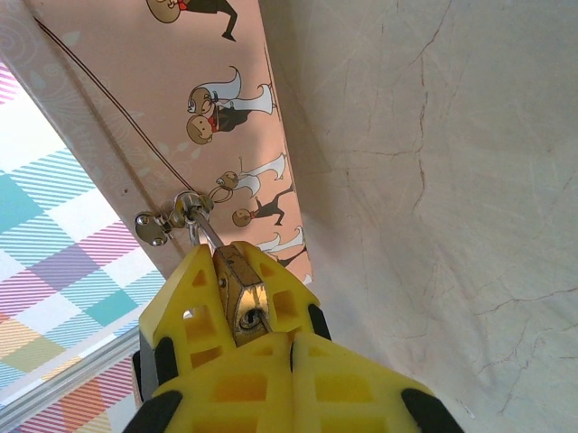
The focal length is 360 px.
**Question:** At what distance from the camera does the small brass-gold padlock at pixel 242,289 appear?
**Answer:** 4.3in

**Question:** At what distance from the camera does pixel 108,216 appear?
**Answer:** 25.3in

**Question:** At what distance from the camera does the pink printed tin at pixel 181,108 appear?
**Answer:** 5.6in

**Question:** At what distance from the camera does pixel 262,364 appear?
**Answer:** 2.9in

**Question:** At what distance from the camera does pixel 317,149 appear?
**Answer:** 8.0in

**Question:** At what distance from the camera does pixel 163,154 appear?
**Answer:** 5.9in

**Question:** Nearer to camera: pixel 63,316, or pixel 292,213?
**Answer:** pixel 292,213

